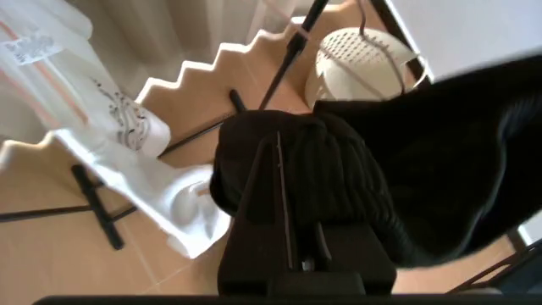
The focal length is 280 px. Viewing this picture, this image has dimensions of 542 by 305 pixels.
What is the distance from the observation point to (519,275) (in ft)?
1.467

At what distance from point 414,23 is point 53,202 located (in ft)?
6.090

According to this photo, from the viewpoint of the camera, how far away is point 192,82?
4.310 ft

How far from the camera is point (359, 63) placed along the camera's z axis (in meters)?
1.374

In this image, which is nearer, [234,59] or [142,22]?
[142,22]

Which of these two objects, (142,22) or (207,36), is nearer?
(142,22)

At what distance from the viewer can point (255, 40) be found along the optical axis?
140.0 cm

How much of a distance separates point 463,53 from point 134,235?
1.667m

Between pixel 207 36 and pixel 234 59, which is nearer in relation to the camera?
pixel 207 36

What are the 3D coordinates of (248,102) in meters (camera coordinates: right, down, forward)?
(-0.099, -0.236, 1.350)

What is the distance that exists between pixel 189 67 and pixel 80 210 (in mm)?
757

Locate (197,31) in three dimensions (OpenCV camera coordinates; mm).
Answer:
(-270, -451, 1051)

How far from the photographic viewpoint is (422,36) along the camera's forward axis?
1.393 meters

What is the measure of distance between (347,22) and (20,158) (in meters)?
1.679

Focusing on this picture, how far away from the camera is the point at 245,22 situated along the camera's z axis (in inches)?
45.54

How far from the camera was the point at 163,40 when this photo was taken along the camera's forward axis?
0.973 m

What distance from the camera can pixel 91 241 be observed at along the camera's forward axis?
113.6 centimetres

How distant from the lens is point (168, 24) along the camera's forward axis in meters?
0.950

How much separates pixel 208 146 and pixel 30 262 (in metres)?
0.836

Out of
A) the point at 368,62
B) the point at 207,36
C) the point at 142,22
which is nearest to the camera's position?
the point at 142,22

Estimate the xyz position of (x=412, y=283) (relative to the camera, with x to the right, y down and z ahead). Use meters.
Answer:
(0.693, 0.645, 1.326)

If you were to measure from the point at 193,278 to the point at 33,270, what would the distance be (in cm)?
62.1

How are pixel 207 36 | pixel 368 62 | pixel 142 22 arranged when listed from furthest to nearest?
pixel 368 62
pixel 207 36
pixel 142 22
